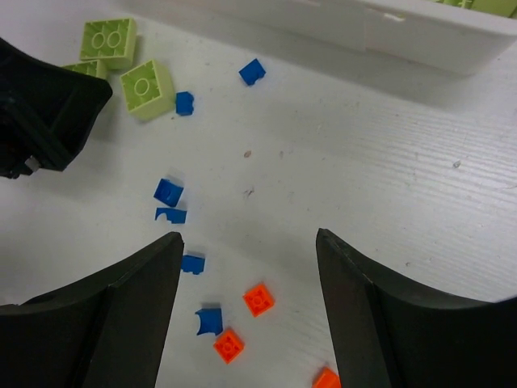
1. Once the picture is rotated 180 degrees, which would have the larger top-origin y pixel value, the lime-green brick at (108, 40) or the small orange brick at (229, 345)?
the lime-green brick
2. Which of the small orange brick at (229, 345) or the lime-green brick at (108, 40) survives longer if the picture is cropped upward from its bottom?
the lime-green brick
3. Cropping steadily from the right border, which object starts losing pixels first: the small orange brick at (229, 345) or the lime-green brick at (108, 40)?
the small orange brick
4. If I tell you to grab whichever is farther right in the image, which do you take, the small orange brick at (229, 345) or the lime-green brick at (108, 40)?
the small orange brick
